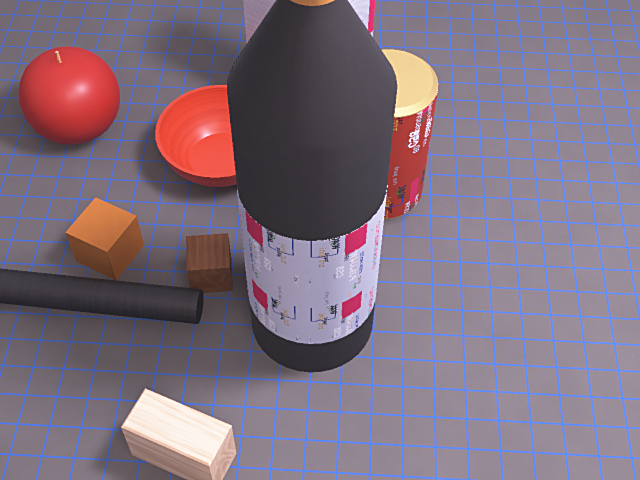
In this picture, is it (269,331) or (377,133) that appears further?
(269,331)

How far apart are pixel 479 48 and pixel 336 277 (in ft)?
1.22

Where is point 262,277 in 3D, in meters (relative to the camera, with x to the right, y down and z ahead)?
(-0.035, 0.023, 0.556)

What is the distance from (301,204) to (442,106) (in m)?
0.34

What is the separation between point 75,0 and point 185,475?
0.49 m

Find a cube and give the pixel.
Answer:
(105, 238)

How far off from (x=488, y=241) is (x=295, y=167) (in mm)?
283

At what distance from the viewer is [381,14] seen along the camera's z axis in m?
0.85

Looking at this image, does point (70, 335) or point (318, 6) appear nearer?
point (318, 6)

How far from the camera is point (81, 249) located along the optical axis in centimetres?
66.3

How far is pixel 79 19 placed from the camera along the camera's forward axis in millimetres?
845

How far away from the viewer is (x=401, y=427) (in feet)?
1.99

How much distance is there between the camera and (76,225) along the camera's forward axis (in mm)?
658

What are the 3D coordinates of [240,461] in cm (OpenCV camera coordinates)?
(-5.2, 14.4, 59.1)

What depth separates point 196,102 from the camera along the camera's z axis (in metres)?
0.75

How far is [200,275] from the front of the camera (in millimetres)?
649

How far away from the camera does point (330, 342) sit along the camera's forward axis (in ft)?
1.97

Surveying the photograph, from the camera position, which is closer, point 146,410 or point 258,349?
point 146,410
